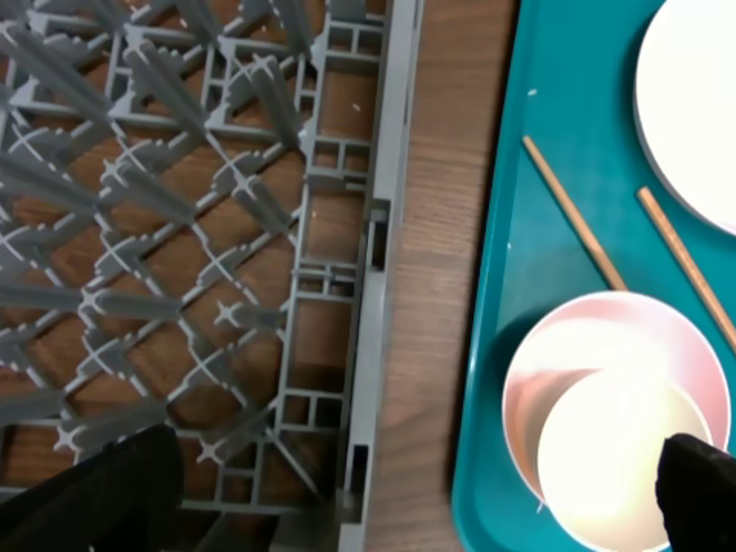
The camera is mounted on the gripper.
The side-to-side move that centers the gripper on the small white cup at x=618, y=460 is 0.08 meters right.
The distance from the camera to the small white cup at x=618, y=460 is 0.21 meters.
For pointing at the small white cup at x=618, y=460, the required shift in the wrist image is down.
